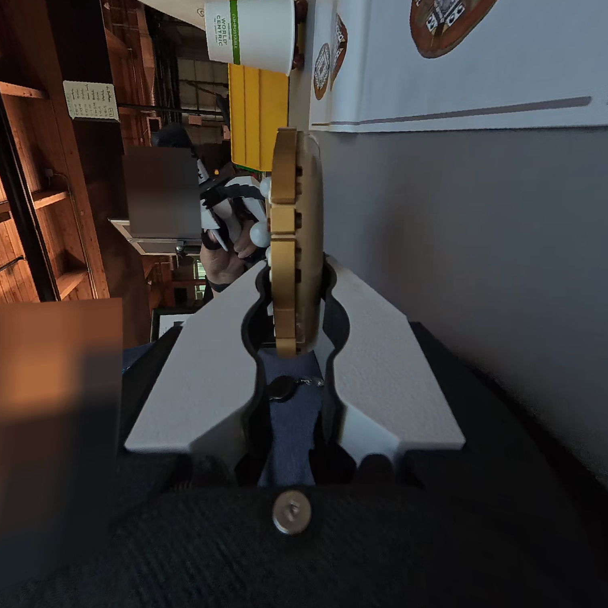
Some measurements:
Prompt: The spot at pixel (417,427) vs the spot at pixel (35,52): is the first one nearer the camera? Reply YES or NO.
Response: YES

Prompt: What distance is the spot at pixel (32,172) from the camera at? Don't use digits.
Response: four thousand one hundred ninety-four millimetres

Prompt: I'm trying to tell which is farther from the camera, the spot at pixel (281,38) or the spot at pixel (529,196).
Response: the spot at pixel (281,38)

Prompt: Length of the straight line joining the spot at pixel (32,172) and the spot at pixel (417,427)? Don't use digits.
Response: five thousand eight hundred sixteen millimetres

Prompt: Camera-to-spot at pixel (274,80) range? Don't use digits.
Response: five hundred twenty-seven millimetres

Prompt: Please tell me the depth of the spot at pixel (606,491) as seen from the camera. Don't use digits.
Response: ninety-one millimetres

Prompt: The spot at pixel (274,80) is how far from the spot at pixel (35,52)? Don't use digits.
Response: five thousand four hundred thirty-seven millimetres

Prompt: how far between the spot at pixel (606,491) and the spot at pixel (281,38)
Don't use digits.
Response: five hundred four millimetres

